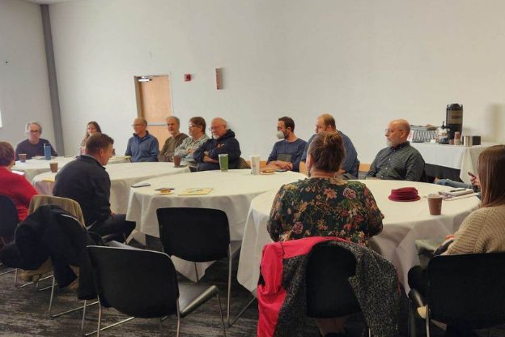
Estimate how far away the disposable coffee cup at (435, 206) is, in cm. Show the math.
Edge pixels: (434, 194), (434, 215)
Actual size ≈ 11.7 cm
Apparent size = 215 - 194 = 21 px
Focal length ≈ 470 px
Depth = focal length * actual size / apparent size = 470 * 11.7 / 21 = 261.9 cm
